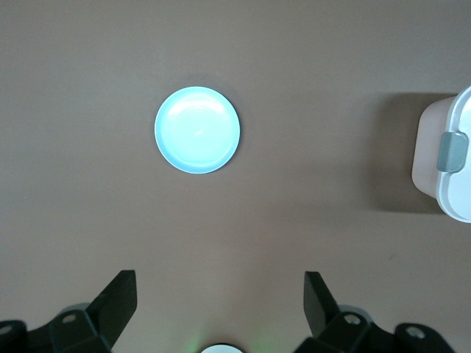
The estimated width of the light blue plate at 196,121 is 183 mm.
